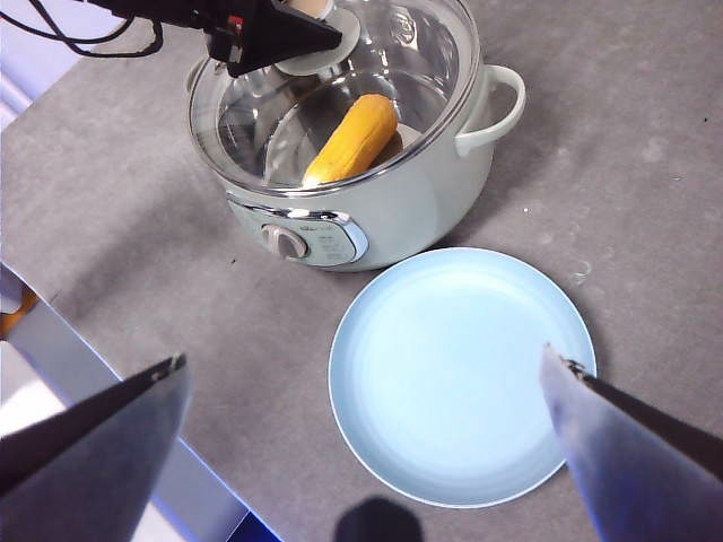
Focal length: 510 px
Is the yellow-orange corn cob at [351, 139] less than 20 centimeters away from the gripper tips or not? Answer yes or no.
No
